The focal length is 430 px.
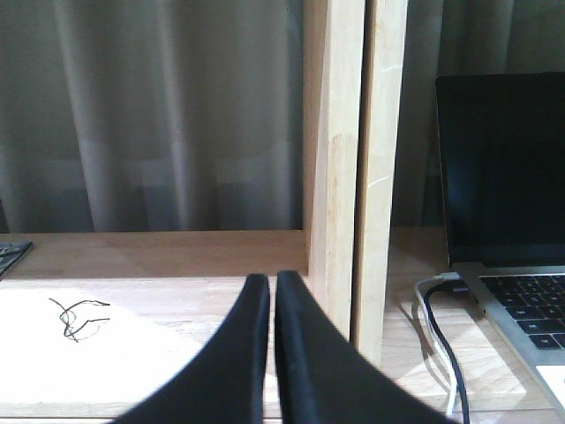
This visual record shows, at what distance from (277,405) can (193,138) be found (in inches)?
15.74

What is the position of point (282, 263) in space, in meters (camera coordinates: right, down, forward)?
(0.013, 0.082, 0.514)

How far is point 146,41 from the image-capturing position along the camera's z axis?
1.924 feet

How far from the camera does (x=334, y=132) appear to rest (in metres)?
0.259

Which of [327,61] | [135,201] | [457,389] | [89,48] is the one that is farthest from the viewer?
[135,201]

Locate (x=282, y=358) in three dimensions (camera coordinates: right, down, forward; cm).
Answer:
(0.2, 3.2, 8.6)

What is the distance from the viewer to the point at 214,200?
0.661 meters

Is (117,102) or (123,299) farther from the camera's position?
(117,102)

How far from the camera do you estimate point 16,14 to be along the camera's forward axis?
1.898 ft

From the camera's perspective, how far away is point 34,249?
1.863 ft

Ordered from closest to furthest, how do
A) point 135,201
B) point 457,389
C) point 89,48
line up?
1. point 457,389
2. point 89,48
3. point 135,201

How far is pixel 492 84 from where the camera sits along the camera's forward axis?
0.498 meters

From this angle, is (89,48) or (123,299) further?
(89,48)

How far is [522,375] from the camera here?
1.118 feet

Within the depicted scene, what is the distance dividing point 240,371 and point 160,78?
58.3 centimetres

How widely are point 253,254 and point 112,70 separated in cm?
31.6

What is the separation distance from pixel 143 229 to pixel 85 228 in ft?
0.294

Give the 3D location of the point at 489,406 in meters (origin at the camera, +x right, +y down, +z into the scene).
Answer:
(0.163, 0.159, 0.330)

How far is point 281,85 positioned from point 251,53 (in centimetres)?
5.9

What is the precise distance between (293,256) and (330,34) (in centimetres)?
33.3

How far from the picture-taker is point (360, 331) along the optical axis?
0.310 m

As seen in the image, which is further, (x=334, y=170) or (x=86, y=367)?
(x=86, y=367)

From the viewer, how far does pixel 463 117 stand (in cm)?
49.4
